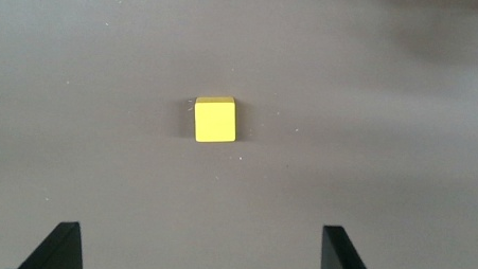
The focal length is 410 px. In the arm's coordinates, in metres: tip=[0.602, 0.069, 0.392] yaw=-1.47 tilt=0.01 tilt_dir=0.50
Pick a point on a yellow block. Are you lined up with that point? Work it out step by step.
Yellow block: at (214, 111)
Spot straight below the gripper: (222, 105)
Offset right in the picture ~ -0.011 m
Offset up in the picture ~ -0.007 m
Picture right, in the arm's axes = (cos(yaw), sin(yaw)) = (cos(-1.47), sin(-1.47)) = (0.101, -0.995)
Picture up, in the arm's axes = (-sin(yaw), cos(yaw)) = (0.995, 0.101)
Move = offset right * picture right + offset up * picture up = -0.011 * (0.101, -0.995) + (-0.007) * (0.995, 0.101) = (-0.008, 0.010) m
New position = tip + move = (0.602, 0.069) + (-0.008, 0.010) = (0.594, 0.079) m
Distance to move = sqrt((-0.008)**2 + 0.010**2) = 0.013 m
Lined up (within 0.02 m)? 0.013 < 0.02, so yes
